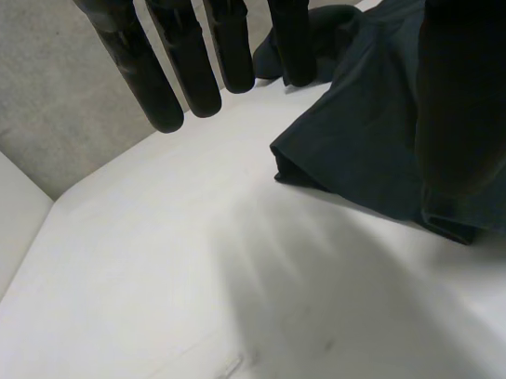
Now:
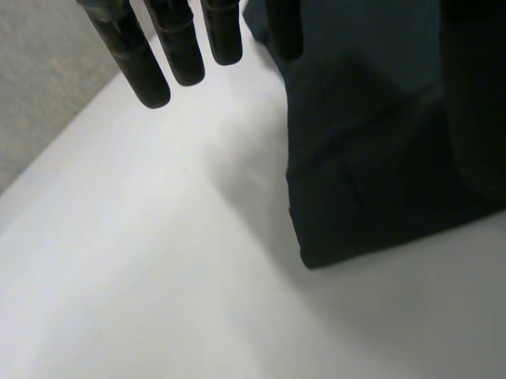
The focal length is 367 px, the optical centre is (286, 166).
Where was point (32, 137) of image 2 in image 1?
[117, 140]
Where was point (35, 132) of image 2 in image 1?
[121, 137]
